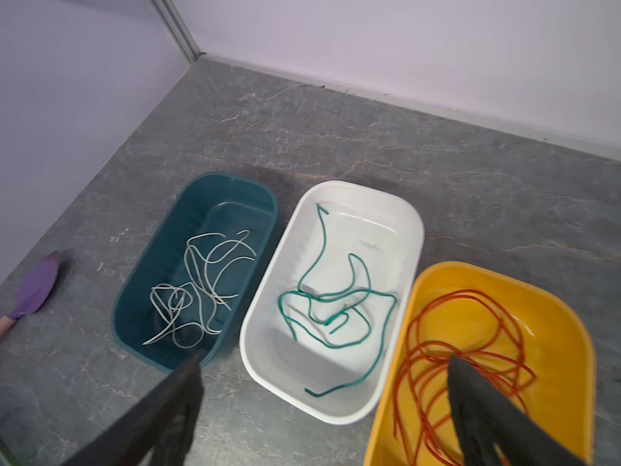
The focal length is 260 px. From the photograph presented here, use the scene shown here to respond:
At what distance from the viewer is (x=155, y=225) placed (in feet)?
1.564

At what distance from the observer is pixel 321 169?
447 mm

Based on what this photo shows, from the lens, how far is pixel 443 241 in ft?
1.170

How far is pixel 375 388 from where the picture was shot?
260mm

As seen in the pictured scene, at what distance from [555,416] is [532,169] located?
297mm

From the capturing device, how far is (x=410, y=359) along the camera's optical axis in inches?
12.19

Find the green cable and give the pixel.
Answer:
[333,299]

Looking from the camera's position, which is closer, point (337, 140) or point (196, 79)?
point (337, 140)

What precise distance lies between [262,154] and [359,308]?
0.311 meters

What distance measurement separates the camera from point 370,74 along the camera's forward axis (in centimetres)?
48.2

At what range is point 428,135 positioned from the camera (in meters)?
0.427

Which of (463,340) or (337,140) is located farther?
(337,140)

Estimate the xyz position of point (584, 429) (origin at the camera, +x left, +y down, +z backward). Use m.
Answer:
(-0.230, 0.154, -0.211)

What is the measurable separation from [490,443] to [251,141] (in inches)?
20.36

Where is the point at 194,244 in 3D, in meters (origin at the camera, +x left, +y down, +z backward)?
(0.185, 0.016, -0.434)

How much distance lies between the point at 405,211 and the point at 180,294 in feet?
1.134

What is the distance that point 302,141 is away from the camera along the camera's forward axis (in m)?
0.479

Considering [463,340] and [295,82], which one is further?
[295,82]
